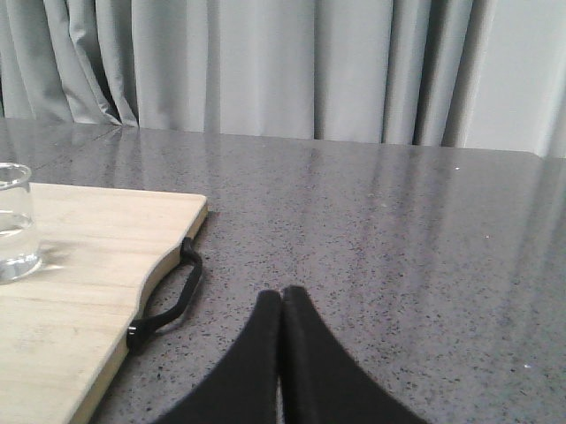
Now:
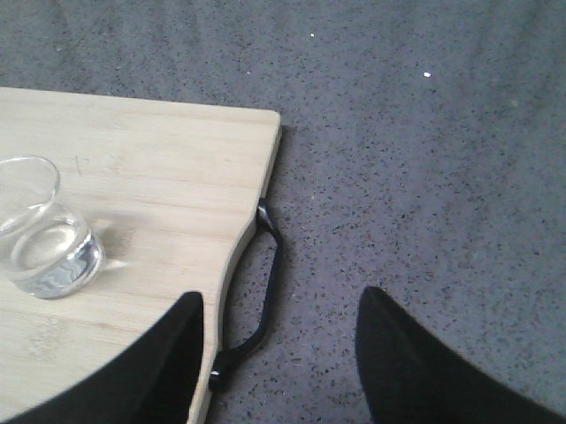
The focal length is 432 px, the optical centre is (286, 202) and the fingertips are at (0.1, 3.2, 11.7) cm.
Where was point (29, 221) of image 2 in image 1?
out of view
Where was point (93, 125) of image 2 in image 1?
[48, 198]
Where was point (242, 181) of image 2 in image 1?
[171, 226]
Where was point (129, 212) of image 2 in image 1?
[72, 241]
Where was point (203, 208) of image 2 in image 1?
[137, 239]
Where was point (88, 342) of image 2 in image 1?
[20, 308]
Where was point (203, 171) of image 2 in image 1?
[139, 221]
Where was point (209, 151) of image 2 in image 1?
[145, 212]
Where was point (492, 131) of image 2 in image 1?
[367, 217]
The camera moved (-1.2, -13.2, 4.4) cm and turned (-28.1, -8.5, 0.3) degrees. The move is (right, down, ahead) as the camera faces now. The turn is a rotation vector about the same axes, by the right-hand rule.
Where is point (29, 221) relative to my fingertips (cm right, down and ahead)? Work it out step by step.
In image 1: out of view, so can't triangulate
Depth ≈ 21.5 cm
Right of the camera ≈ -12.6 cm
Down from the camera ≈ 0.9 cm
Offset = (right, down, depth) − fingertips = (-12.6, 0.9, 21.5) − (0.1, 3.2, 11.7) = (-12.7, -2.3, 9.8) cm
If I closed now, would that point be between the fingertips? no
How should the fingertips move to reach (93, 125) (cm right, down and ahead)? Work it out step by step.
In image 1: (48, 198)
Lens distortion: small
Corrected for the turn = (48, 198) rotated by (28.1, 8.5, -0.3) degrees = (101, -24)
Parallax in y = -24 − 125 = -149 px
Pixels from centre = -24 − 202 = -226 px
Depth = (focal length × move down − pixels from centre × move ahead) / parallax = (432 × (-13.2) − (-226) × 4.4) / (-149) = (-5702.4 − (-994.4)) / (-149) = -4708 / (-149) = 31.6 cm
Right of the camera = (x − centre x) × depth / focal length = (93 − 286) × 31.6 / 432 = -14.1 cm
Down from the camera = (y − centre y) × depth / focal length = (125 − 202) × 31.6 / 432 = -5.6 cm
Offset = (right, down, depth) − fingertips = (-14.1, -5.6, 31.6) − (0.1, 3.2, 11.7) = (-14.2, -8.8, 19.9) cm
If I closed now, would that point be between the fingertips? no
